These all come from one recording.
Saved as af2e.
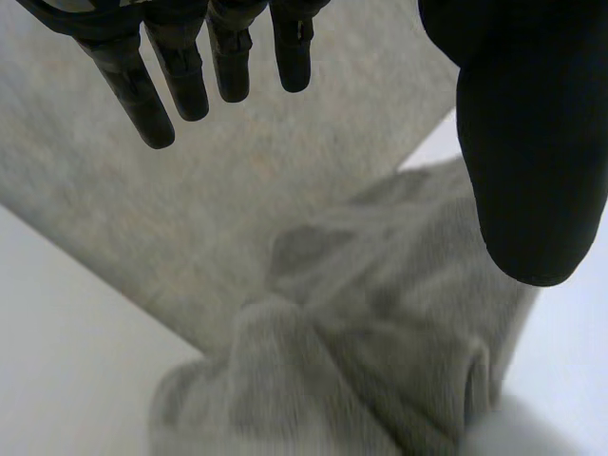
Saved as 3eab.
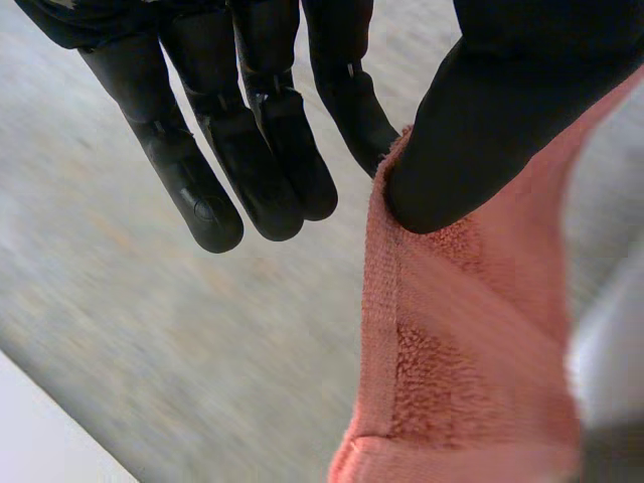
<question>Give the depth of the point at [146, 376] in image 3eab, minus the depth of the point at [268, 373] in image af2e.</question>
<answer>12.2 inches</answer>
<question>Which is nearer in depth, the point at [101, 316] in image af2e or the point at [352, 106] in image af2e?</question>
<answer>the point at [101, 316] in image af2e</answer>
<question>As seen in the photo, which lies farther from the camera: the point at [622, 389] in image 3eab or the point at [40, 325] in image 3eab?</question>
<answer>the point at [40, 325] in image 3eab</answer>
